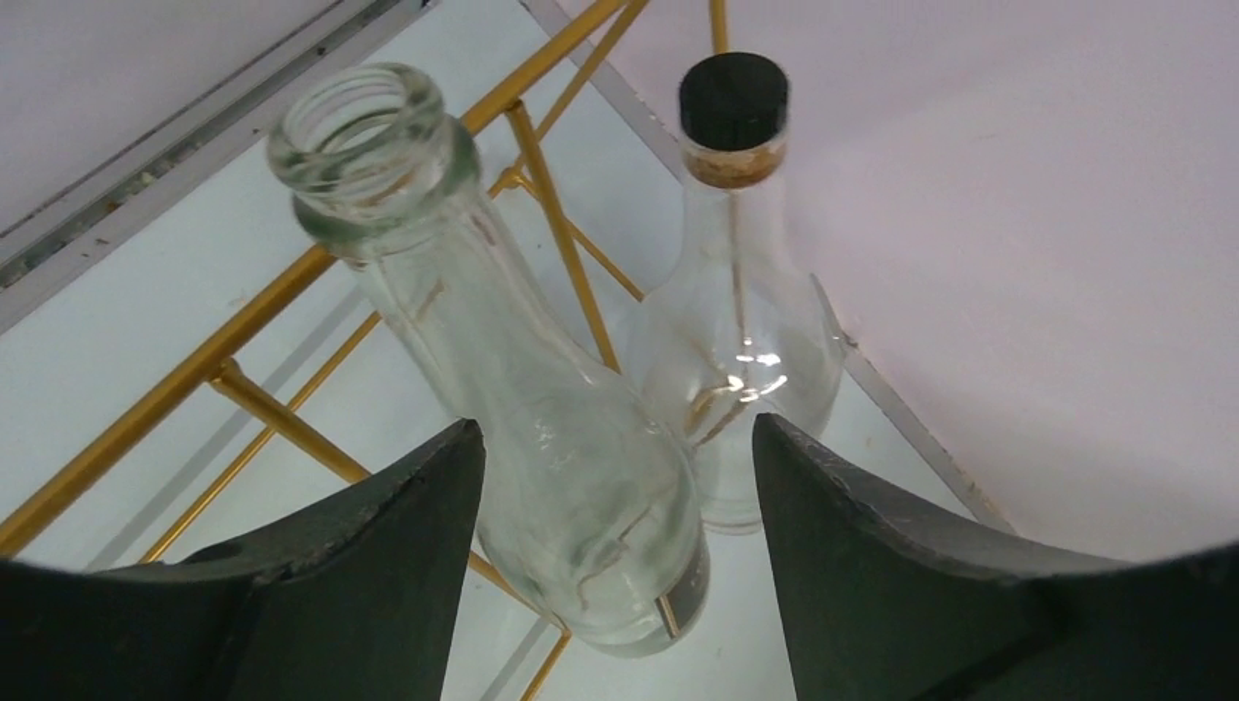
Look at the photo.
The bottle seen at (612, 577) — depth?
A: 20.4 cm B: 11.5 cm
A
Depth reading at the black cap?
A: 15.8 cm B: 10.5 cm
A
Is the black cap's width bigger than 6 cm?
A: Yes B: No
B
